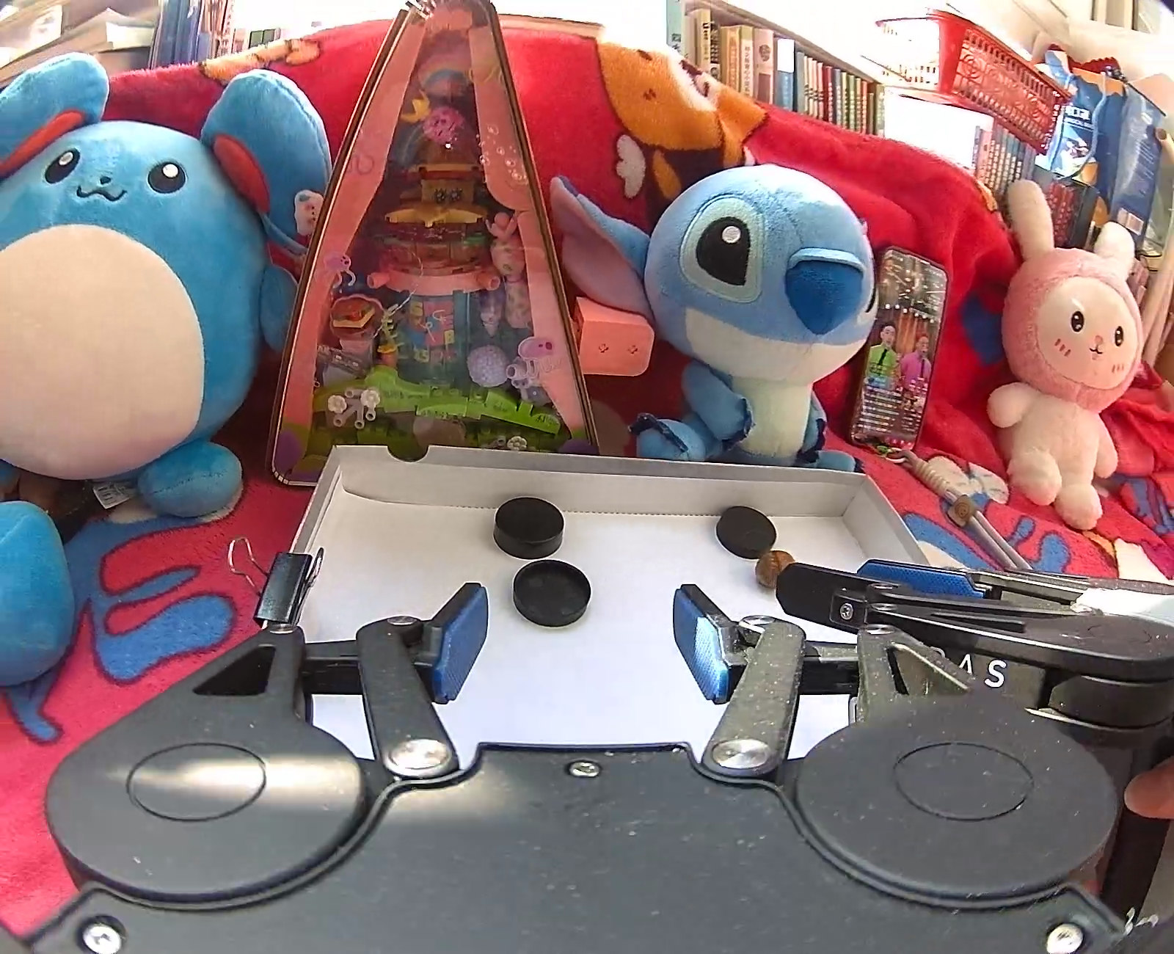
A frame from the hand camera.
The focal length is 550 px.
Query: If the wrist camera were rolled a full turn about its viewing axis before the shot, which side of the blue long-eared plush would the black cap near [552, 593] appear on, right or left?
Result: Left
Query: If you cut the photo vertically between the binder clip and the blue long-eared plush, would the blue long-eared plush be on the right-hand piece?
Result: Yes
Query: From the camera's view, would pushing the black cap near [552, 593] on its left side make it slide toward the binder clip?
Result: No
